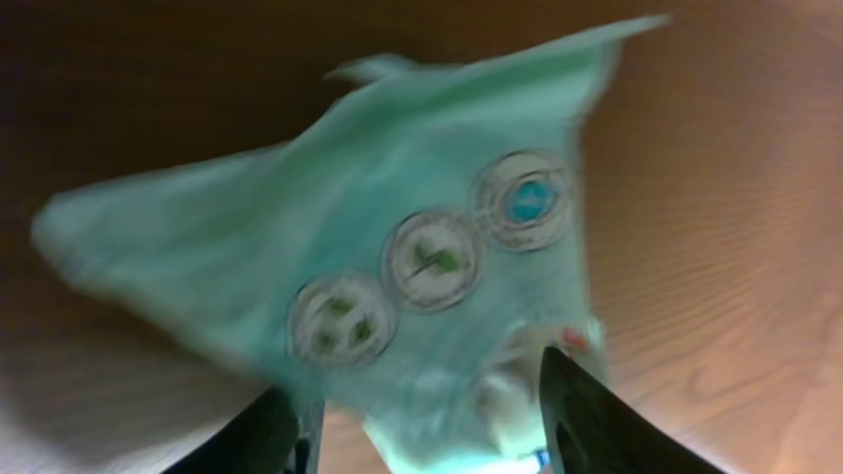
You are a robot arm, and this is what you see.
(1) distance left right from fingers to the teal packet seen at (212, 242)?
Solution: Left by 3.5cm.
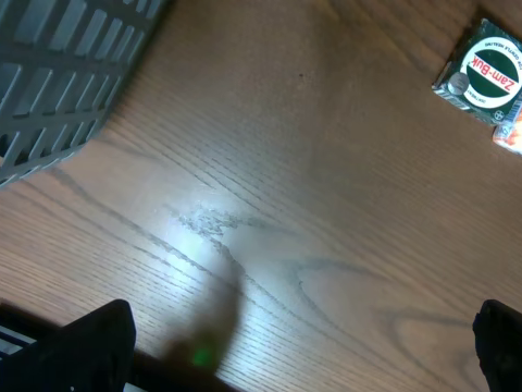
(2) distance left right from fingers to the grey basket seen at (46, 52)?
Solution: Left by 11.9cm.
